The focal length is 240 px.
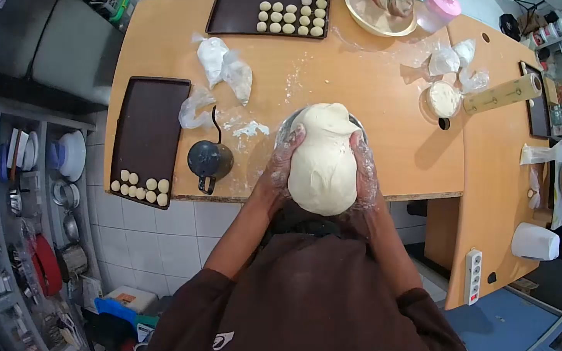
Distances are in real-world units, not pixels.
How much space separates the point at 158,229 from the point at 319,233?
1.332 metres

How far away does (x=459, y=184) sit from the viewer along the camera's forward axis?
0.607 meters

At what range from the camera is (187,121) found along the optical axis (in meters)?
0.575

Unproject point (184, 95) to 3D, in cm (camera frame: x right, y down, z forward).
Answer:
(-28.3, -22.4, 61.5)

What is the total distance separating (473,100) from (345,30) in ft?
1.563

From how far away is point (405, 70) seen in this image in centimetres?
60.6

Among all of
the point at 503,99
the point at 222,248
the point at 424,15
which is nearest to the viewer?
the point at 222,248

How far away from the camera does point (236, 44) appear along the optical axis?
61.5cm

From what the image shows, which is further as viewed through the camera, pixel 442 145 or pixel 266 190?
pixel 442 145

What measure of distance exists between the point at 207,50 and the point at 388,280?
0.694 meters

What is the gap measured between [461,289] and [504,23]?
8.712 ft

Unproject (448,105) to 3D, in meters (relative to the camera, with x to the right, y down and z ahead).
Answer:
(0.517, -0.219, 0.581)

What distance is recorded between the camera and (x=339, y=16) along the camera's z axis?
604 mm

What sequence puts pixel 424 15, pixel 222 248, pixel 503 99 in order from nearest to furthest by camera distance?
pixel 222 248, pixel 503 99, pixel 424 15

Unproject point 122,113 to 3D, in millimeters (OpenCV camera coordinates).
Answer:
(-515, -185, 617)

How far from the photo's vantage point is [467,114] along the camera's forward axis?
587 mm

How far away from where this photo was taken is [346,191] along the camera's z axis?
32.6 cm

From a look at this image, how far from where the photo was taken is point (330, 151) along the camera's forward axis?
0.308 metres

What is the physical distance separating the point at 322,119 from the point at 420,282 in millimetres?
328

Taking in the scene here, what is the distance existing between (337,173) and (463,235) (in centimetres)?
65.8

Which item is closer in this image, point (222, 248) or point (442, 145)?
point (222, 248)

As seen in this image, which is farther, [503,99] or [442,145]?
[442,145]

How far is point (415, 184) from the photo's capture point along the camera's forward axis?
0.620m
